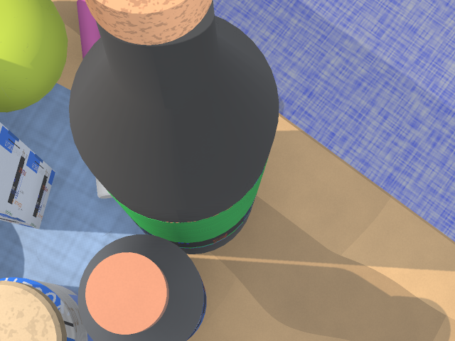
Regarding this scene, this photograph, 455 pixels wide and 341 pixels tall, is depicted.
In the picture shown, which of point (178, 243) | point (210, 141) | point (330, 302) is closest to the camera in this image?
point (210, 141)

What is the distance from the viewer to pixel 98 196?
1.421 feet

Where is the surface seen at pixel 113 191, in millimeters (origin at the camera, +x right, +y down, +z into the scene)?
(-40, 7, 254)

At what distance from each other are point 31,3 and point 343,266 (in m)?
0.24

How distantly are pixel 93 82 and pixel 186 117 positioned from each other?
0.117 feet

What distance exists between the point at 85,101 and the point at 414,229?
0.874 ft

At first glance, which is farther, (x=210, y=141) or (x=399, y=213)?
(x=399, y=213)

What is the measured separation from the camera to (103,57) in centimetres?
21.7

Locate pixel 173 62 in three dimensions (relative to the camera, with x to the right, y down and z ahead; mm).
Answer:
(-13, -26, 176)

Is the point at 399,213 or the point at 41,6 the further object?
the point at 399,213

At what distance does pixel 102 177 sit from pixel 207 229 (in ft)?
0.28

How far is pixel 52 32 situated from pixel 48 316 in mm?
165

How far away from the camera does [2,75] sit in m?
0.39

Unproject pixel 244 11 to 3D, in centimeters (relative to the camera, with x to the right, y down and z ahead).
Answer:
(2.9, -26.9, 121.3)

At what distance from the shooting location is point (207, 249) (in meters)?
0.42

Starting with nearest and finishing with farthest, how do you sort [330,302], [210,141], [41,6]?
[210,141], [41,6], [330,302]

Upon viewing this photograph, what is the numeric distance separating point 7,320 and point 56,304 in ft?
0.09

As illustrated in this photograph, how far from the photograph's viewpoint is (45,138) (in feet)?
1.47

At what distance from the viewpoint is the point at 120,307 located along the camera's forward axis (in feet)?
0.87

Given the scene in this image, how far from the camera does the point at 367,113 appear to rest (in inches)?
46.47

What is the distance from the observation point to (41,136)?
1.471 ft

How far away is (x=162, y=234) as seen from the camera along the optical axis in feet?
1.13
